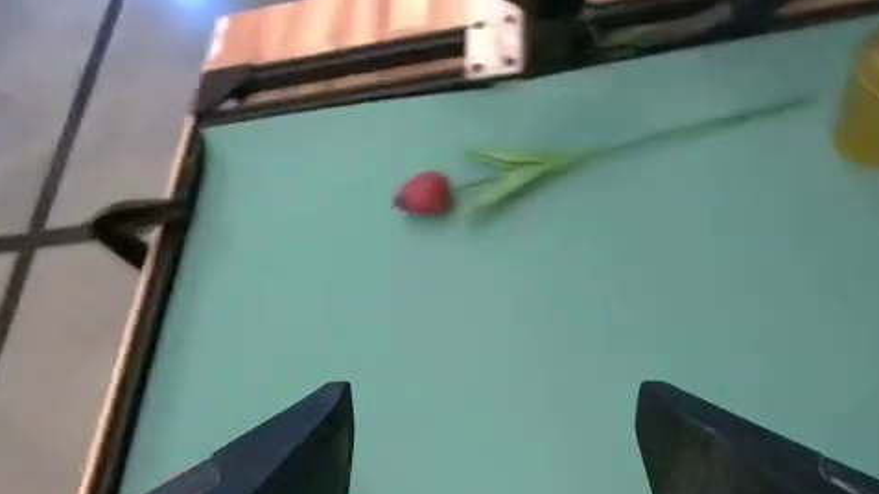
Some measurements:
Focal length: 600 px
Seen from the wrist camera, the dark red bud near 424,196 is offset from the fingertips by 25mm left.
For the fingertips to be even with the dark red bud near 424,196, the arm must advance 401mm.
